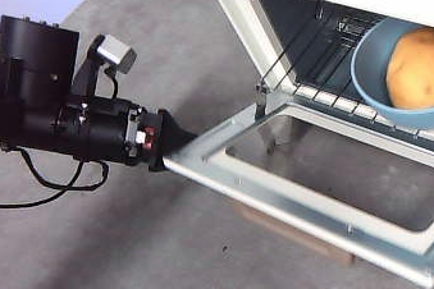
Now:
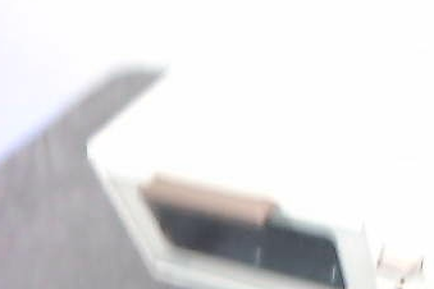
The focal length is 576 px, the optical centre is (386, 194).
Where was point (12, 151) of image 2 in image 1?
out of view
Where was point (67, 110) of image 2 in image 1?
out of view
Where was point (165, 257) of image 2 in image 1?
[285, 86]
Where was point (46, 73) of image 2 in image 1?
out of view
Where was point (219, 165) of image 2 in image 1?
out of view
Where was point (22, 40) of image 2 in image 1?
out of view
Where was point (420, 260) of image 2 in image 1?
out of view
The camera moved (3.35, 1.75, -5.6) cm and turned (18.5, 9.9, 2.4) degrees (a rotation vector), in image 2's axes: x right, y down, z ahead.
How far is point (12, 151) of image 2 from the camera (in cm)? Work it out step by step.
Same point in image 1: out of view, so can't triangulate
Estimated depth ≈ 95.5 cm
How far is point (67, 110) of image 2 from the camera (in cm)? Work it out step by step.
Same point in image 1: out of view, so can't triangulate
Estimated depth ≈ 104.2 cm
